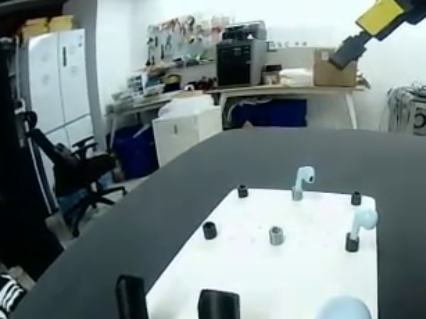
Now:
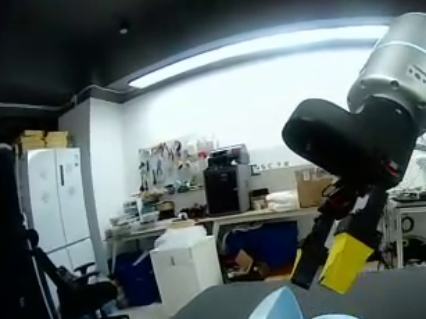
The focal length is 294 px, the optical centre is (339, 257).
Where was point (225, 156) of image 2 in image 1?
[241, 31]
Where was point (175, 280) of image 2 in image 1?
[176, 149]
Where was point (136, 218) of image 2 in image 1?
[140, 91]
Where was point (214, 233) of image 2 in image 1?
[220, 104]
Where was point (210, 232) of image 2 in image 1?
[217, 102]
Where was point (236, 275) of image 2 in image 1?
hidden
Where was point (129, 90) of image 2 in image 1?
out of view
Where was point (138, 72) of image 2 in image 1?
out of view
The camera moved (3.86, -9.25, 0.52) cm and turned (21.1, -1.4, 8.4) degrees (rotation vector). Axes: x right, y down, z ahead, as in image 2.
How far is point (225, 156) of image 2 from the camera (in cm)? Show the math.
Match in image 1: (241, 31)
Lens distortion: too large to triangulate
Estimated depth ≈ 256.9 cm
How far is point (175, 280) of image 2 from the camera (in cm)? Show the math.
Match in image 1: (176, 149)
Lens distortion: too large to triangulate
Estimated depth ≈ 205.6 cm
